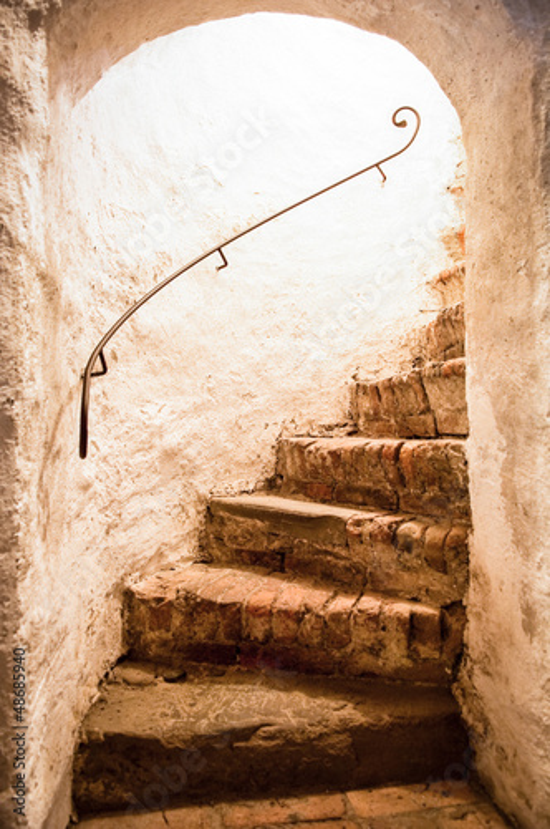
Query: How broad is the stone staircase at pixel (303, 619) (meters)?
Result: around 1.04 meters
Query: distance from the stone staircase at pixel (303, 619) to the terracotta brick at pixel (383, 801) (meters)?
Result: around 0.52 meters
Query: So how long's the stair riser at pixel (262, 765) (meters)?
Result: around 1.08 meters
